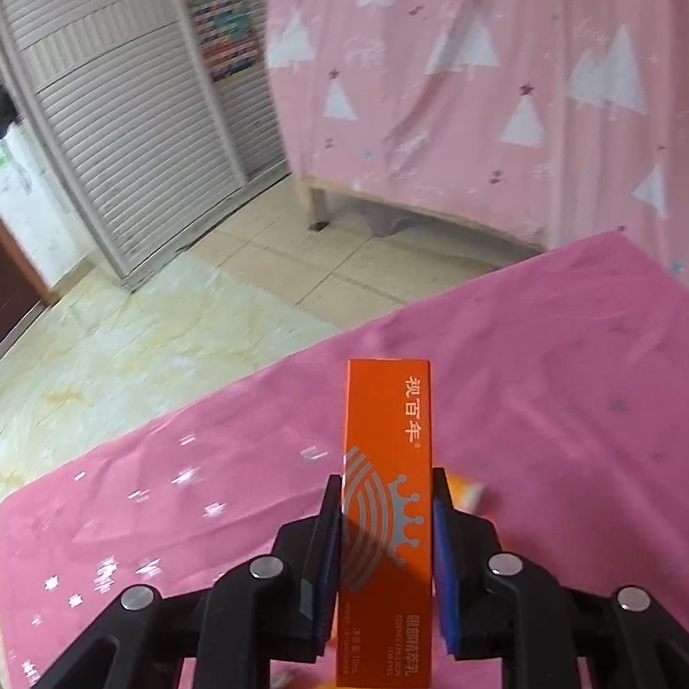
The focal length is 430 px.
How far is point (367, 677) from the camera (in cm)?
8.6
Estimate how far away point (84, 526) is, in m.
0.22
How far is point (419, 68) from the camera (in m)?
0.92
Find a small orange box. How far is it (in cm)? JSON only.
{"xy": [383, 611], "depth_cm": 9.3}
